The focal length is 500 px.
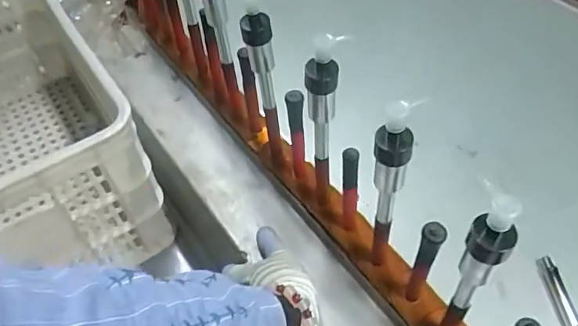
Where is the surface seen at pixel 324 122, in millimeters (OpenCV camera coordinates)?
(35, -40, 496)

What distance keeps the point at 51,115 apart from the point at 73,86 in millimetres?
76

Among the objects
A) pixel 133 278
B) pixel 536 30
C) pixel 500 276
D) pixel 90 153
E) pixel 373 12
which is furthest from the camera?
pixel 373 12

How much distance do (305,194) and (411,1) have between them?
587mm

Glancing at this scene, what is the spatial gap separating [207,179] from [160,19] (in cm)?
33.2

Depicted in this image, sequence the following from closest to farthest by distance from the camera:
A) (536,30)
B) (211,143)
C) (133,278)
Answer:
(133,278)
(211,143)
(536,30)

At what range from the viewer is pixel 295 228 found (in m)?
0.634

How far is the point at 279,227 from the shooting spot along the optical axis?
638 millimetres

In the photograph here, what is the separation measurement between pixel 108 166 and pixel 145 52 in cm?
29.2

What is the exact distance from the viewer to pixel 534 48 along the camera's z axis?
0.954m

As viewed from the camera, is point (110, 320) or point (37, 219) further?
point (37, 219)

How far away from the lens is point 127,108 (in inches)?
23.89

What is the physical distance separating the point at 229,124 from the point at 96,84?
39.6 centimetres

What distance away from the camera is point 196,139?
2.374ft

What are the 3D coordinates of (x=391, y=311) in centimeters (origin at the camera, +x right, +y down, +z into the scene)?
(11.3, 16.3, 55.3)

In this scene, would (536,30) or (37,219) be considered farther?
(536,30)

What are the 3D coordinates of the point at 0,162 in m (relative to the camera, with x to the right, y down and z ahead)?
(-0.556, -0.001, 0.968)

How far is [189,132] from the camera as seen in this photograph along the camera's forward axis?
0.732 metres

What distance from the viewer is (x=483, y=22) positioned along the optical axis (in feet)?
3.236

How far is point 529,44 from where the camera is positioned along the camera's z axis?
37.54 inches

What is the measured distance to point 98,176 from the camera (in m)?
0.630

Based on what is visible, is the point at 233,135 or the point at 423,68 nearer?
the point at 233,135

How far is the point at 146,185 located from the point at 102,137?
0.118m
